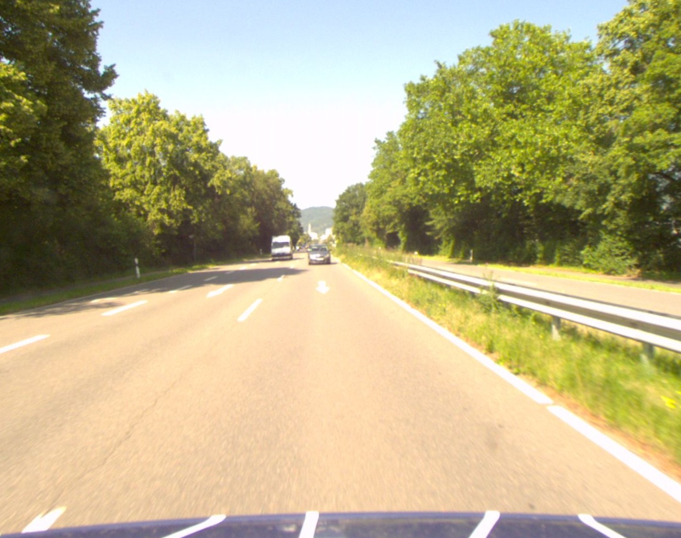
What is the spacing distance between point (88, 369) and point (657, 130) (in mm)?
25656

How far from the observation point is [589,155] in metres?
31.0

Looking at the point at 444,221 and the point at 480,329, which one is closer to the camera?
the point at 480,329

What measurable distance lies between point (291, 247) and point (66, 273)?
27.3 metres

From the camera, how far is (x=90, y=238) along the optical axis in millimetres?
29992

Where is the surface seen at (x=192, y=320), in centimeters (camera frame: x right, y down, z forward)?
(-345, 118, 1215)

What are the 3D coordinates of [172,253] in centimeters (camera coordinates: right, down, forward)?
(-1497, -140, 4616)

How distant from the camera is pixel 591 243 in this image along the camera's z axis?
32.2m

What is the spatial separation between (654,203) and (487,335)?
25353 millimetres

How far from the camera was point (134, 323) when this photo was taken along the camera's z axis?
40.0ft

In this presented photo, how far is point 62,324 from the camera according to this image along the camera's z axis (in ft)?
40.9

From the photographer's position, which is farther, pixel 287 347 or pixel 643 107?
pixel 643 107

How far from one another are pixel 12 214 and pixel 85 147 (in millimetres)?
4026

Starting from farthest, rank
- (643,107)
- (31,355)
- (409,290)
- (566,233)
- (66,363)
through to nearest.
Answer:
(566,233)
(643,107)
(409,290)
(31,355)
(66,363)

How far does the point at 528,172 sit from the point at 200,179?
2590cm

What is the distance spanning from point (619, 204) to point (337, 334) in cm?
2441

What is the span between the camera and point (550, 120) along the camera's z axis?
3690cm

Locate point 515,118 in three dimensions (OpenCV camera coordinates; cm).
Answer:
(1310, -1144, 4064)

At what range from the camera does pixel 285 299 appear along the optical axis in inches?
623

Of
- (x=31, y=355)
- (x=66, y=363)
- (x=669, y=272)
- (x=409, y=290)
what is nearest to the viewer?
(x=66, y=363)

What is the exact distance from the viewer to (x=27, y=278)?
2337 centimetres

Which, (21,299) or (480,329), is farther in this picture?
(21,299)

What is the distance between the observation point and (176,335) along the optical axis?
10.2 m
